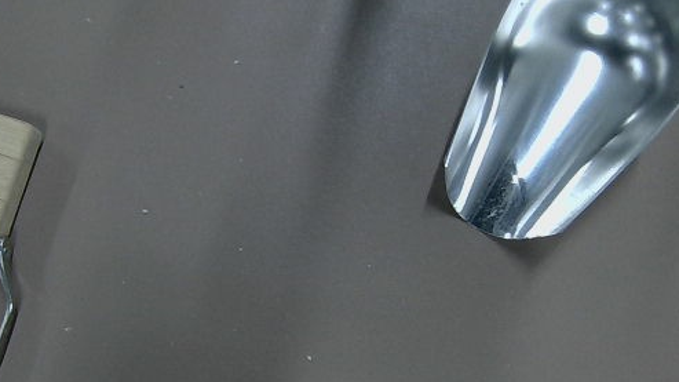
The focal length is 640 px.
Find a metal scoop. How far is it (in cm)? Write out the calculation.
Pixel: (570, 91)
Opposite edges: (496, 29), (641, 149)
Apparent size = √((641 − 496)² + (149 − 29)²) = 188 px
Actual size ≈ 9.5 cm
Distance = focal length × actual size ÷ apparent size = 640 × 9.5 ÷ 188 = 32.3 cm
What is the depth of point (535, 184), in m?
0.328
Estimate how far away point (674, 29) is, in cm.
31.1
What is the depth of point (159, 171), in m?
0.350
